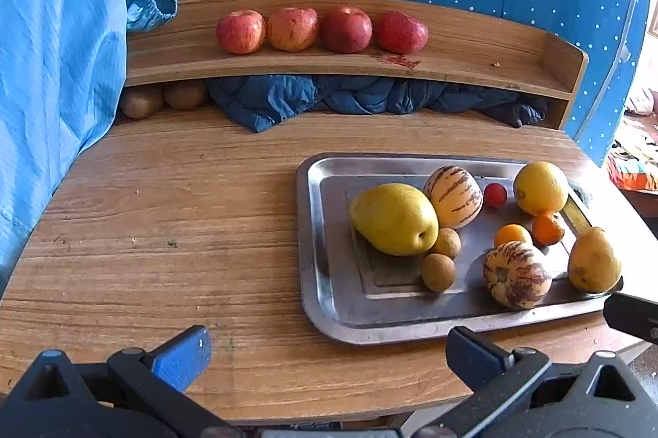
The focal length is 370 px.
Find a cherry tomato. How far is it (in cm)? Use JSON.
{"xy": [495, 194], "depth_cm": 33.3}
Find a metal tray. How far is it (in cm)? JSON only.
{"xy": [363, 295], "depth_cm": 26.2}
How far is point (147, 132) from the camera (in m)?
0.401
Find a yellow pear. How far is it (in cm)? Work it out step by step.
Position in the image: (395, 217)
Endpoints: (357, 230), (434, 209)
Size in the image = √((434 - 357)² + (230 - 209)²) = 80 px
Real size ≈ 5.9 cm
Distance from the camera = focal length · real size / size in the image = 370 · 5.9 / 80 = 27.3 cm
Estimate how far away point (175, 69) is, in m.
0.386
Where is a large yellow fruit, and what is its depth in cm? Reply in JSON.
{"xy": [539, 183], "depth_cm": 30.6}
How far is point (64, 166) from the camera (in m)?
0.336
